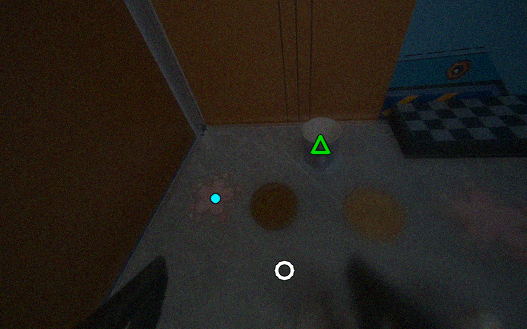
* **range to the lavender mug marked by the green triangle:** 0.398 metres
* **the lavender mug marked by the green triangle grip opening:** 0.082 metres
